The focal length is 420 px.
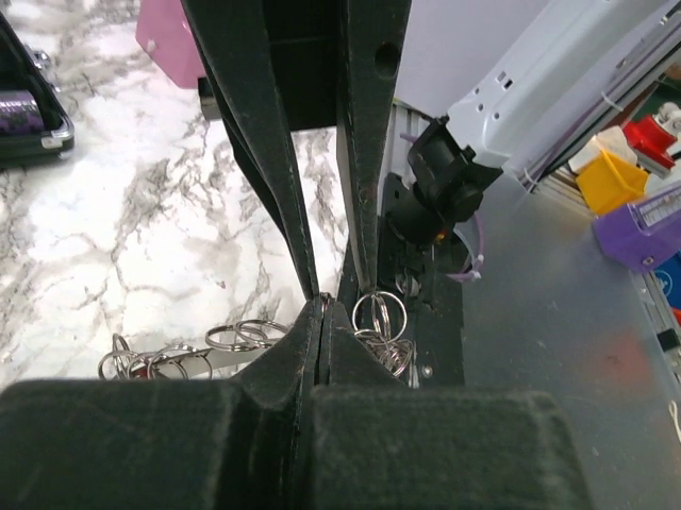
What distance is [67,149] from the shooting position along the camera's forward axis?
1.151 ft

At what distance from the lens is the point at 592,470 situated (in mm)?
432

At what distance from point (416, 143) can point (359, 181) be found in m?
0.314

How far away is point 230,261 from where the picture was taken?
0.385m

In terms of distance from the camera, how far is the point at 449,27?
60.9 cm

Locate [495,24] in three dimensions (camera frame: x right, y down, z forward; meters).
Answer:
(0.220, -0.341, 0.597)

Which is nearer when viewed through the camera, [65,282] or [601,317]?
[65,282]

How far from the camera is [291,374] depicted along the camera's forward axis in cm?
8.3

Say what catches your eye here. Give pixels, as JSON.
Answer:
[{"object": "keyring", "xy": [379, 316]}]

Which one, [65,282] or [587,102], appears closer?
[65,282]

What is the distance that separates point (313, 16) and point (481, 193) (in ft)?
1.053

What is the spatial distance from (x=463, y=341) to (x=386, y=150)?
0.309 m

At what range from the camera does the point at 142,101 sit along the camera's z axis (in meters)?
0.454

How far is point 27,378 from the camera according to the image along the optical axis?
264 mm

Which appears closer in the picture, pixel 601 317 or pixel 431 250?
pixel 431 250

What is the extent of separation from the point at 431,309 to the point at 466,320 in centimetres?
4.9

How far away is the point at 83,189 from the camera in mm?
360

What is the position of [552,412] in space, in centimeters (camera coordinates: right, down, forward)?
(1.7, 1.2, 3.3)
